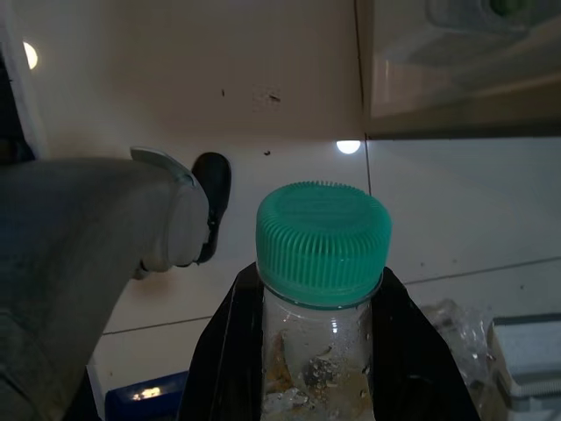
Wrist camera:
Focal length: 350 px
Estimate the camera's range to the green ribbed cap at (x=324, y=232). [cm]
Around 6.8 cm
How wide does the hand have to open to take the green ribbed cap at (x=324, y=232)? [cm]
Around 2.7 cm
